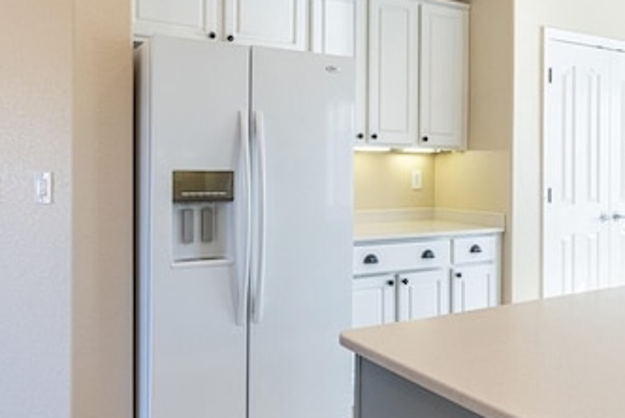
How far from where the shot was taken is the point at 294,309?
9.14ft

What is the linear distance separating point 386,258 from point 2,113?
1.82 m

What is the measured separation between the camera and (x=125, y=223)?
8.51ft

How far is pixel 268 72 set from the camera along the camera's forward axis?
2720 millimetres

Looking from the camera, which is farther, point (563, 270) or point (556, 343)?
point (563, 270)

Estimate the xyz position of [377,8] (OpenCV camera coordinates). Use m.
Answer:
(0.36, -1.10, 3.72)

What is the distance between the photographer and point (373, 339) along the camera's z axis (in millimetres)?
1251

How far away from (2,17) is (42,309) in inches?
43.7

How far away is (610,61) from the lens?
4187 mm

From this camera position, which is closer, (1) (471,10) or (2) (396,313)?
(2) (396,313)

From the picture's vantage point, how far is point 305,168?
281 centimetres

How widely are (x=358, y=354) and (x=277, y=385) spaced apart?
1571 millimetres

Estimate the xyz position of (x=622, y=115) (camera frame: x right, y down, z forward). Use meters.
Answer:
(1.98, -0.59, 4.22)

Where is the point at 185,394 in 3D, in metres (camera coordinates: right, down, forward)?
(-0.50, 0.73, 2.54)

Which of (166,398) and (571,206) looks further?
(571,206)

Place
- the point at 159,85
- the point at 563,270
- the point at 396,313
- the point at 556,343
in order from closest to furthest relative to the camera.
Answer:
the point at 556,343, the point at 159,85, the point at 396,313, the point at 563,270

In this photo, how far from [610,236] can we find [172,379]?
299 cm

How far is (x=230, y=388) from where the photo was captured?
2.64 metres

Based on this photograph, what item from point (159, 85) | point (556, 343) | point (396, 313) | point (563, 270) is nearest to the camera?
point (556, 343)

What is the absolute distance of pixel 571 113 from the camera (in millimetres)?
3983

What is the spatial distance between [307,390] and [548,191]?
1967 mm

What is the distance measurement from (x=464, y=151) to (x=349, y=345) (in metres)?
3.01

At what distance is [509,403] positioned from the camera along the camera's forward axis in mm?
883
